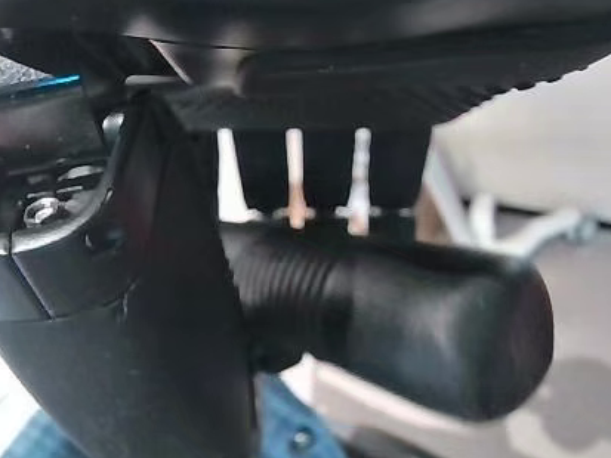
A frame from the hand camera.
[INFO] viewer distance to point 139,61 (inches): 2.5
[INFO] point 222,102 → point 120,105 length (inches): 0.7
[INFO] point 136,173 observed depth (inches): 2.3
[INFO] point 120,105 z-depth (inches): 2.5
